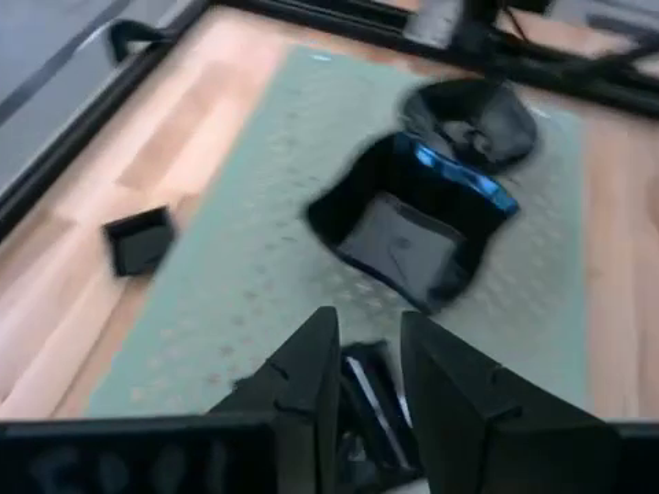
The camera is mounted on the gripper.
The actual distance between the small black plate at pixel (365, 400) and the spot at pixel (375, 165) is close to 0.13 meters.
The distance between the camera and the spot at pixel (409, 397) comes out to 0.09 meters.
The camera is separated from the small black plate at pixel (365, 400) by 0.19 meters.
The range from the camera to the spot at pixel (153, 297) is 0.23 meters.
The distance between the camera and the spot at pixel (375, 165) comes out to 0.25 meters.
